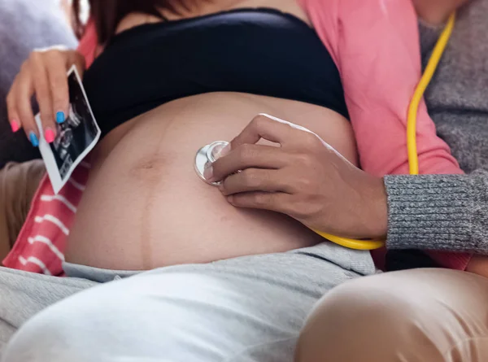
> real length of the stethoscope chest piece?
4.2 cm.
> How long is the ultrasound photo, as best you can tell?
14.6 cm.
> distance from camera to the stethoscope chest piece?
80.1 cm.
